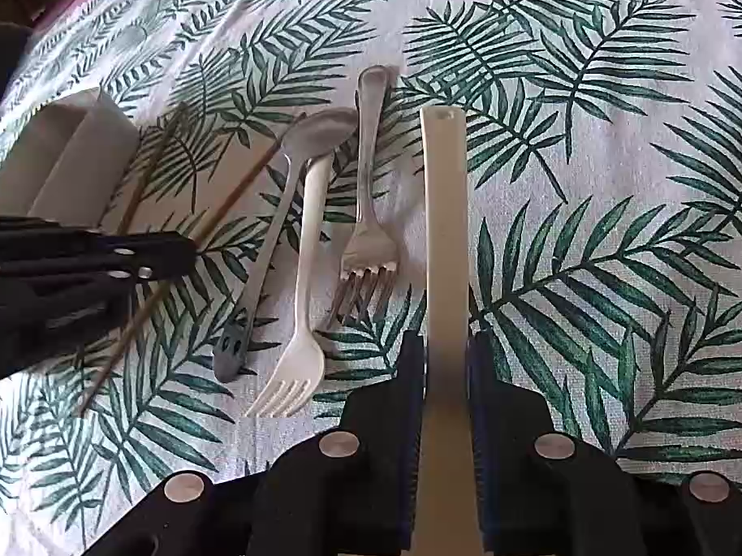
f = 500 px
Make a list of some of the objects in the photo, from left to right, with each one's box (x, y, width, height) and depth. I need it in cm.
1. metal spoon: [214, 108, 144, 277]; 26.7 cm
2. white plastic fork: [246, 154, 87, 263]; 19.4 cm
3. metal fork: [330, 66, 69, 257]; 21.7 cm

